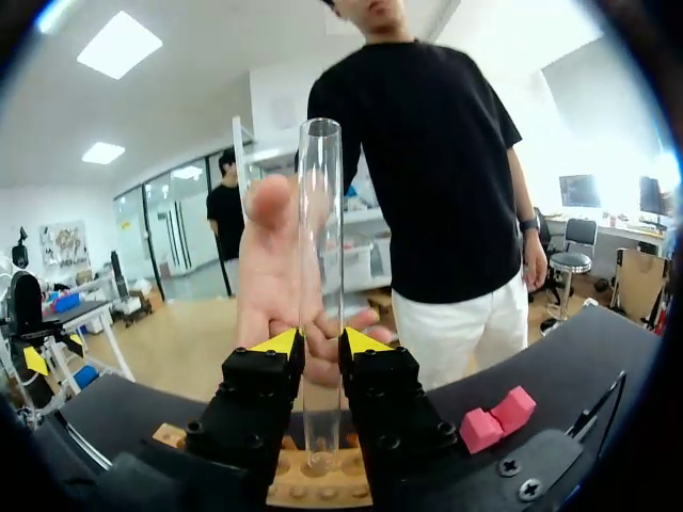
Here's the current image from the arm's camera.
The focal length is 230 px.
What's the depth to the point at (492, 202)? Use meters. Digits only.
0.338
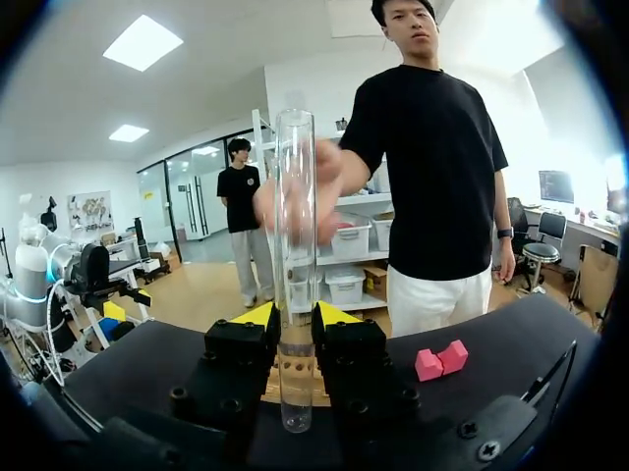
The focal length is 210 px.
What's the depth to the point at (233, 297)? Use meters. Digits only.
2.289
